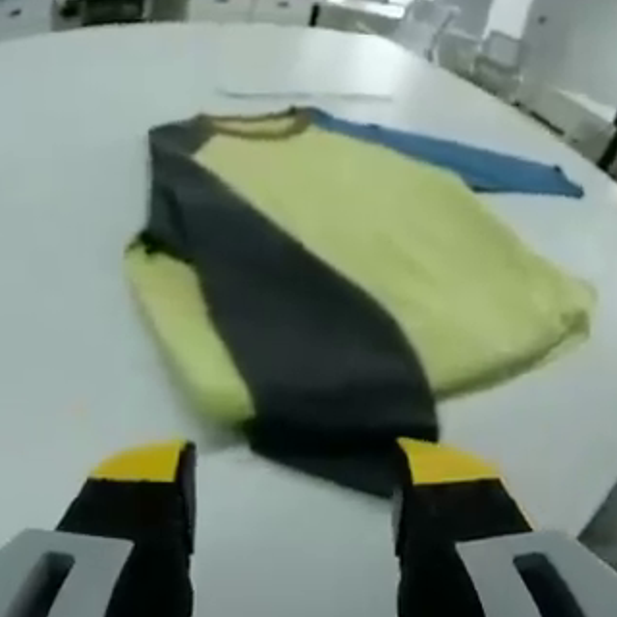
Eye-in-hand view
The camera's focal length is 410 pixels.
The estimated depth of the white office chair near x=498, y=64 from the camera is 116.7 inches.
